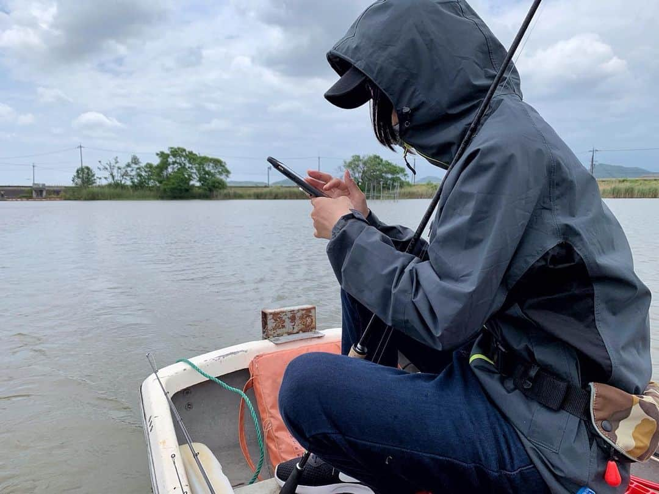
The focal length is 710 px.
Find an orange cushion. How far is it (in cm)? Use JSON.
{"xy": [270, 403], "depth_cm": 197.9}
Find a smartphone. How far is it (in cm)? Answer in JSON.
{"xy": [296, 178], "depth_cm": 162.7}
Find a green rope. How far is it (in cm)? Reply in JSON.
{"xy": [248, 406], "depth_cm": 197.5}
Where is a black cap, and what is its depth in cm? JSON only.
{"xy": [349, 90], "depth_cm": 137.7}
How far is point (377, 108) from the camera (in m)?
1.383
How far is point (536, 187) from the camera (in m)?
1.092
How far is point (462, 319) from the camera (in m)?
1.099
